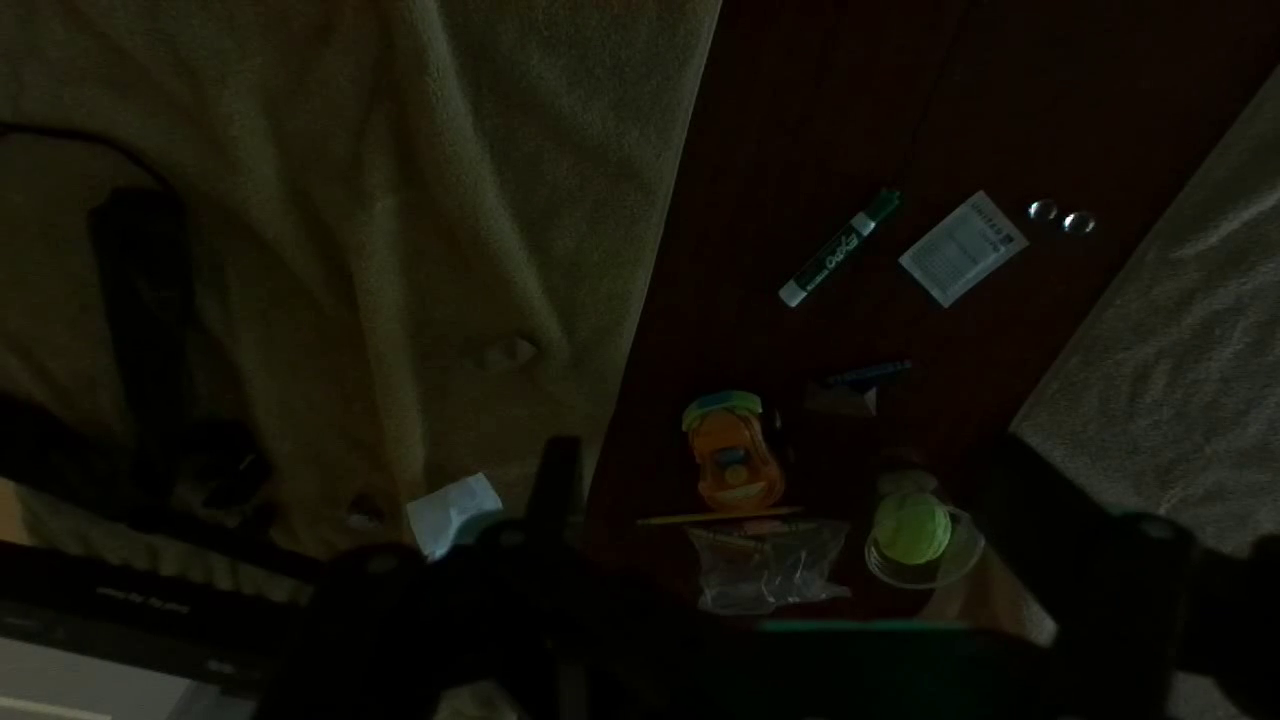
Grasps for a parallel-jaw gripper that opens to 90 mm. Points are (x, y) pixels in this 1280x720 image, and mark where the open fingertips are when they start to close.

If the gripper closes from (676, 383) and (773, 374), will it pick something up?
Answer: No

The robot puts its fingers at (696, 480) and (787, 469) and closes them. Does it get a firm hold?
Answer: Yes

